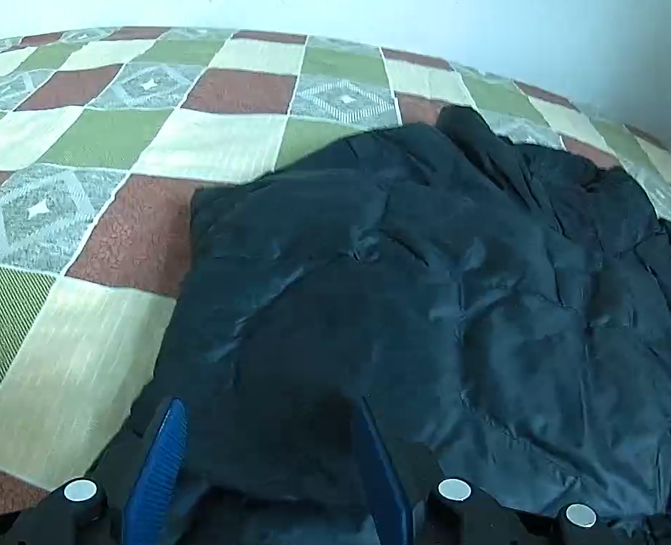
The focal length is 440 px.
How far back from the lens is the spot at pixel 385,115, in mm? 381 mm
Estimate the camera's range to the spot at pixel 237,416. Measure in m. 0.136 m
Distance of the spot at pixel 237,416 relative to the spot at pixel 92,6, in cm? 71.8 cm
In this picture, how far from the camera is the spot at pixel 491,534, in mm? 63 mm
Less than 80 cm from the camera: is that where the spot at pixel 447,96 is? yes
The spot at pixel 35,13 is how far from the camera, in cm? 53.1 cm
